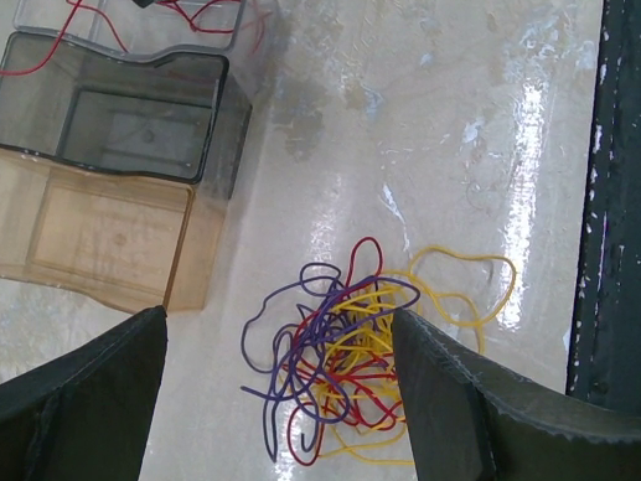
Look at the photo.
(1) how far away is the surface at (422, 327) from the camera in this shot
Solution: 4.9 in
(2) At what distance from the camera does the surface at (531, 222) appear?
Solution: 12.1 in
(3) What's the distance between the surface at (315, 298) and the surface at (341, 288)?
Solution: 0.7 in
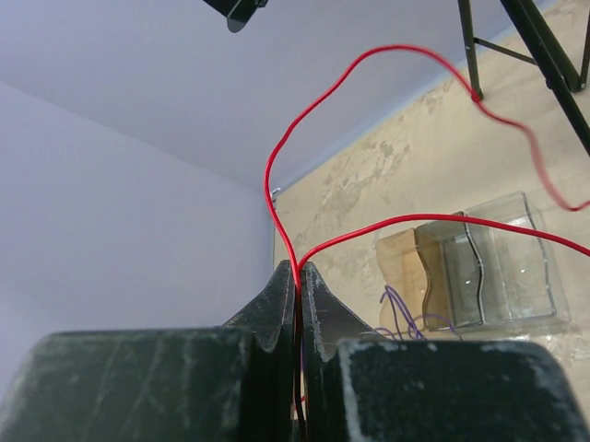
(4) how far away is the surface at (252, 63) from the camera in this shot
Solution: 28.5 in
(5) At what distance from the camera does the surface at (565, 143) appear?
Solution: 19.4 in
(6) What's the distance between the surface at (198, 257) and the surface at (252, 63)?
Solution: 18.7 in
